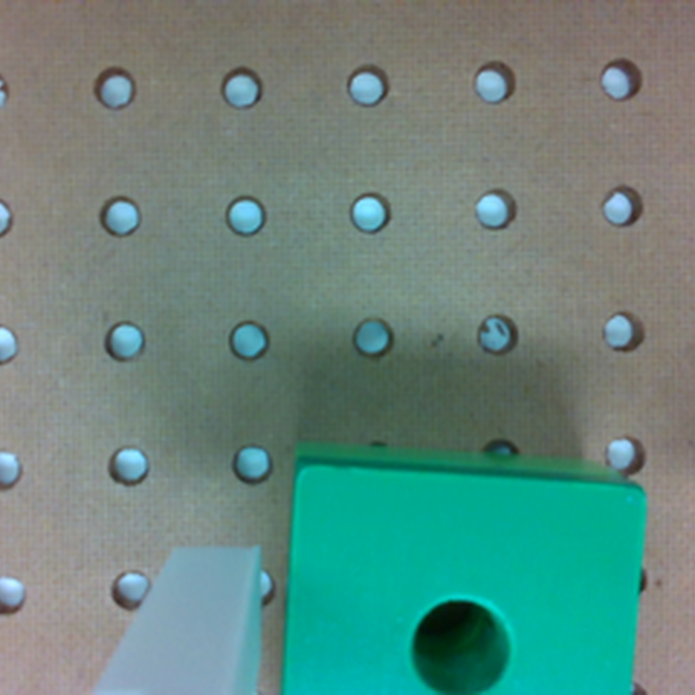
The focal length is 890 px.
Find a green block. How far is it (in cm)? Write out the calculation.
Pixel: (450, 571)
Edge pixels: (292, 568), (639, 584)
Size in the image = √((639 − 292)² + (584 − 568)²) = 347 px
Real size ≈ 5.9 cm
Distance from the camera = focal length × real size ÷ size in the image = 890 × 5.9 ÷ 347 = 15.1 cm
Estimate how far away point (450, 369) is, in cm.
18.1
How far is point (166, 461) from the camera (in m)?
0.181
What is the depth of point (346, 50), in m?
0.178
